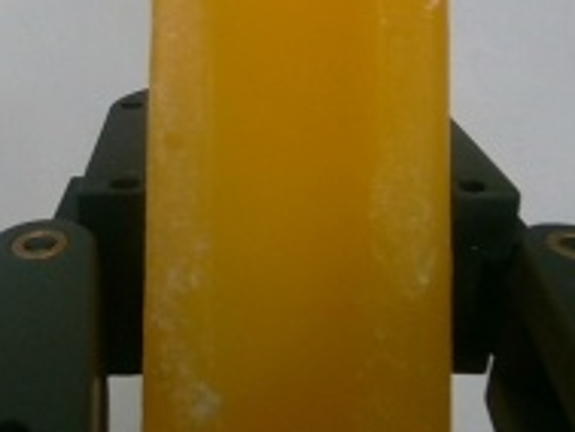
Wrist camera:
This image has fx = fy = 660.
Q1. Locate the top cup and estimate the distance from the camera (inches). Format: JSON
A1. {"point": null, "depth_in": null}

